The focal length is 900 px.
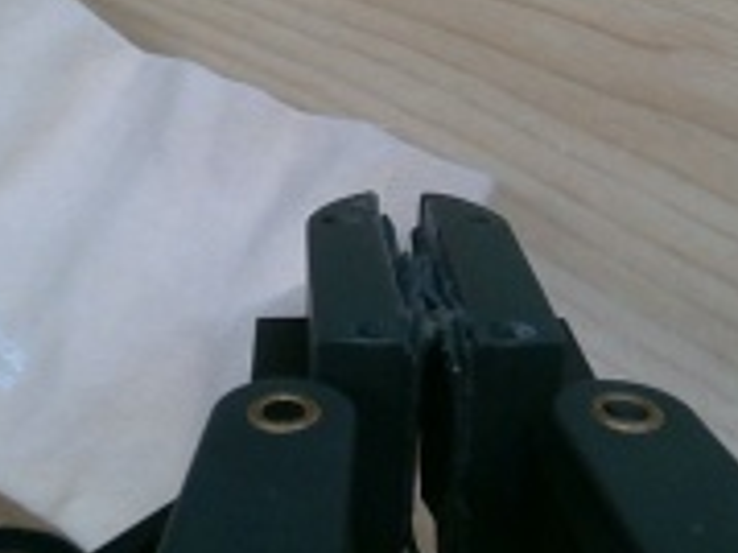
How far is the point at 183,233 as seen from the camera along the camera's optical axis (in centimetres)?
16.1

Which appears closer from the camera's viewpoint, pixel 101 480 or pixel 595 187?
pixel 101 480

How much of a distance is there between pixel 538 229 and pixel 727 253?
3.4 centimetres

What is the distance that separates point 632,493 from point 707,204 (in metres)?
0.12

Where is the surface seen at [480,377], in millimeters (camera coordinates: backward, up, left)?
(-79, -9, -9)

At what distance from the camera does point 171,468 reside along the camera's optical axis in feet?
0.45

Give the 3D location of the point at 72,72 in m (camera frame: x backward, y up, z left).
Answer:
(-0.179, 0.042, 0.061)

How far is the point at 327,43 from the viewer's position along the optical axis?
201 mm

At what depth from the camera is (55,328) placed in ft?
0.52

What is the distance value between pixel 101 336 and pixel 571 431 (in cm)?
10.3

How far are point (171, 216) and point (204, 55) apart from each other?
0.06 m

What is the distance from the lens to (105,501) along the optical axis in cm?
13.7

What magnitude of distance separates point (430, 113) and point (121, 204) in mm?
67

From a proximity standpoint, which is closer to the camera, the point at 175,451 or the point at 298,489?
the point at 298,489

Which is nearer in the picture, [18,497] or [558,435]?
[558,435]

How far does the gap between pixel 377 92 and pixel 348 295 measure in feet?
0.38

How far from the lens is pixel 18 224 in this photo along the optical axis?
0.17 m

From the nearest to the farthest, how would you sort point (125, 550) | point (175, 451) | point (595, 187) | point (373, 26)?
point (125, 550) < point (175, 451) < point (595, 187) < point (373, 26)

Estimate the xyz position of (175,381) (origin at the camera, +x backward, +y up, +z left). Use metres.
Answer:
(-0.145, -0.017, 0.032)

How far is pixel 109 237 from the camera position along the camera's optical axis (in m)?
0.16

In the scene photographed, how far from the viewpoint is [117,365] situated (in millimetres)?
150

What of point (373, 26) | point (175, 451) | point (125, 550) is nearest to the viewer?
point (125, 550)

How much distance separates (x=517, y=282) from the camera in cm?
8.8
